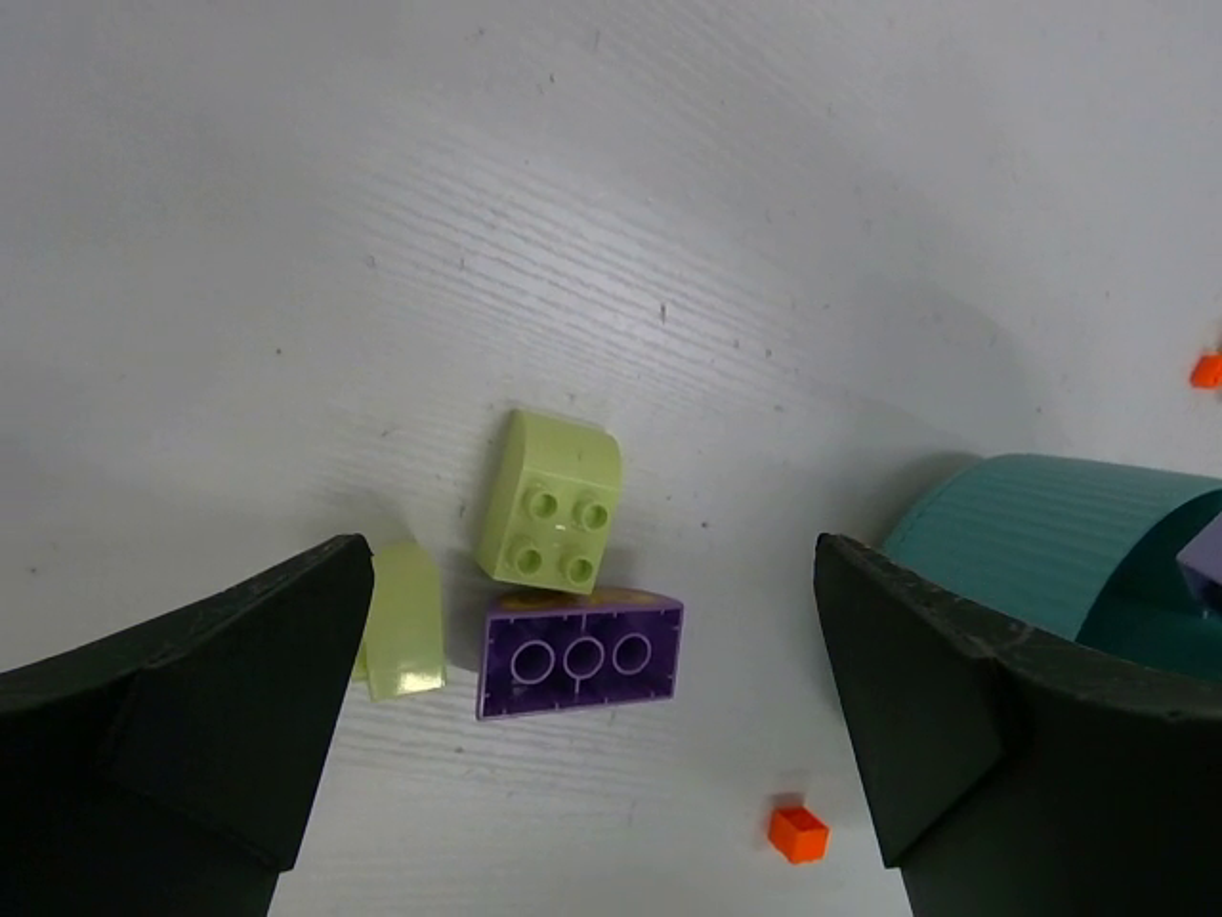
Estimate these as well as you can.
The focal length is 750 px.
> I'd like to know the width of the yellow-green studded brick seen at (x=556, y=501).
a. 2.0 cm
b. 3.8 cm
b
> Distance between the dark purple brick seen at (x=577, y=660) and the counter seen at (x=575, y=191) please
a. 7.6 cm
b. 25.4 cm
c. 4.1 cm
d. 13.9 cm
d
